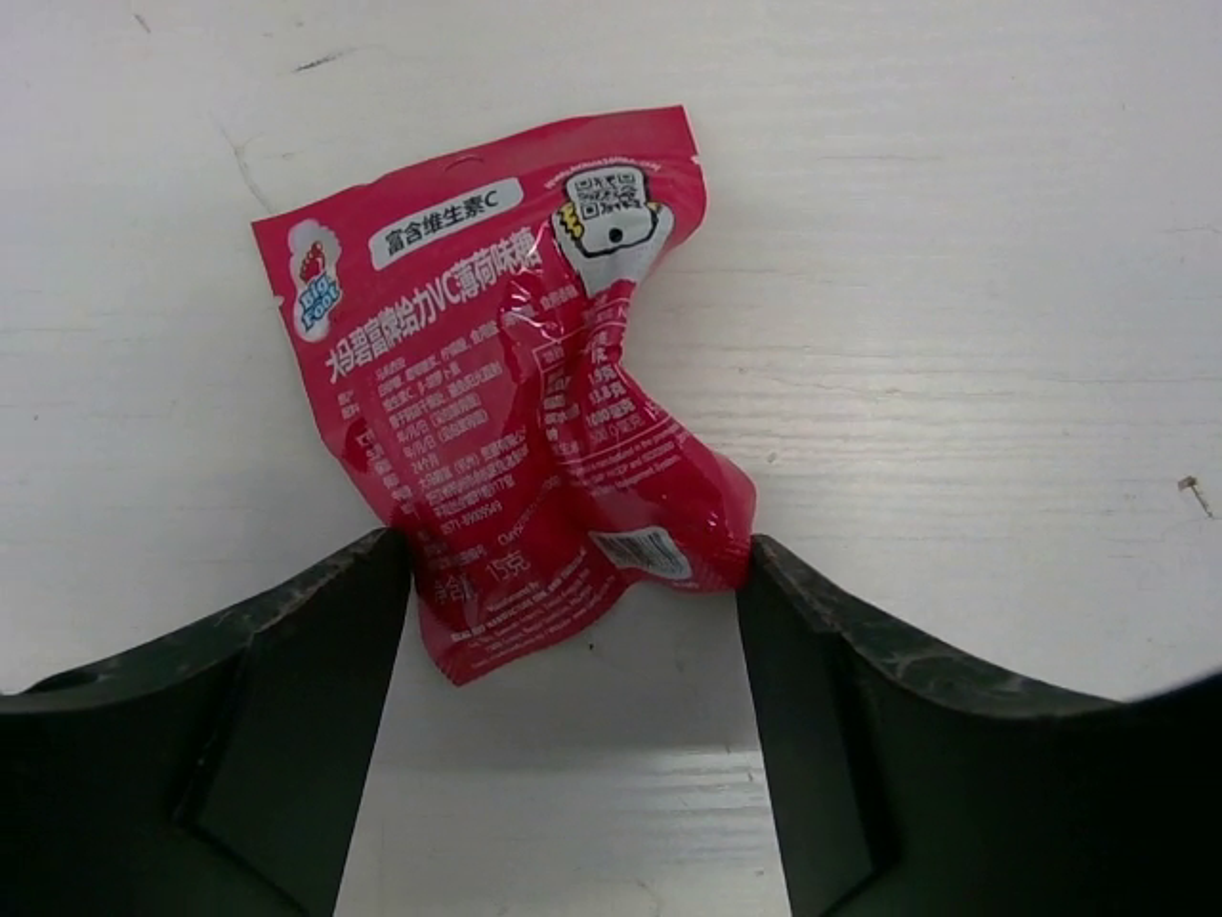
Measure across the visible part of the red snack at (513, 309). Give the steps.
Real size ≈ 8.5 cm
Edges: (462, 151), (610, 603)
Size in pixels = √((610 - 462)² + (603 - 151)²) = 476 px
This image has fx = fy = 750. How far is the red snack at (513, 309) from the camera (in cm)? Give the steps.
Depth = focal length × real size / size in pixels = 750 × 8.5 / 476 = 13.4 cm
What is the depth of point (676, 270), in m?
0.150
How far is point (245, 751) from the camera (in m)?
0.082
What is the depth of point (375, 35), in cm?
14.9
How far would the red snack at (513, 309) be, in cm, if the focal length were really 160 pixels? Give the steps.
Depth = focal length × real size / size in pixels = 160 × 8.5 / 476 = 2.9 cm
